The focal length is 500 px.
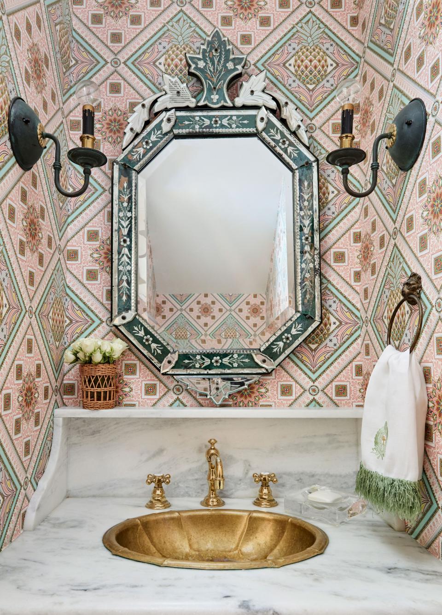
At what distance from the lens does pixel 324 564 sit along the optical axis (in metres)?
1.02

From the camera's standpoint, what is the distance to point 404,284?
46.8 inches

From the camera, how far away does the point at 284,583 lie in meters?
0.93

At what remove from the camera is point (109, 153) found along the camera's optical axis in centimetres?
154

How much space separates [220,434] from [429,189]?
87 centimetres

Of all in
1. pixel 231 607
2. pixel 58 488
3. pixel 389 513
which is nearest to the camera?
pixel 231 607

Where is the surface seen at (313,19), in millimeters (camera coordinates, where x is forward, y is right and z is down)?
(1561, 288, -898)

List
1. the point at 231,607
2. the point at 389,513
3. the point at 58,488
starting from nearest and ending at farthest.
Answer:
the point at 231,607, the point at 389,513, the point at 58,488

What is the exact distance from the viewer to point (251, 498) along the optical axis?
57.0 inches

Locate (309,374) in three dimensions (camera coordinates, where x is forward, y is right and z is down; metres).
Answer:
(1.49, 0.26, 0.20)

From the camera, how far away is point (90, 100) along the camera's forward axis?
119 centimetres

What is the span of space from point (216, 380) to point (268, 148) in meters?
0.70

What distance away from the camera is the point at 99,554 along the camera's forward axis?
1062mm

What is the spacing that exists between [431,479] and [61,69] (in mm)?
1486

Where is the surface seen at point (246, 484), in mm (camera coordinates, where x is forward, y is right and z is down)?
(1456, 74, 515)

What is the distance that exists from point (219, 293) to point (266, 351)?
0.22 metres

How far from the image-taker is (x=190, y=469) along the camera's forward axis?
4.80ft

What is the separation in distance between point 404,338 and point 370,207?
1.44ft

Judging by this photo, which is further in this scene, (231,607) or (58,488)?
(58,488)

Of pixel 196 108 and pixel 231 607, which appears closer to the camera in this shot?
pixel 231 607

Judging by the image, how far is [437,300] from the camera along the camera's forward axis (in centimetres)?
104

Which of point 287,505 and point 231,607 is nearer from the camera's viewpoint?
point 231,607

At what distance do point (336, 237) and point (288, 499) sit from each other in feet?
2.52
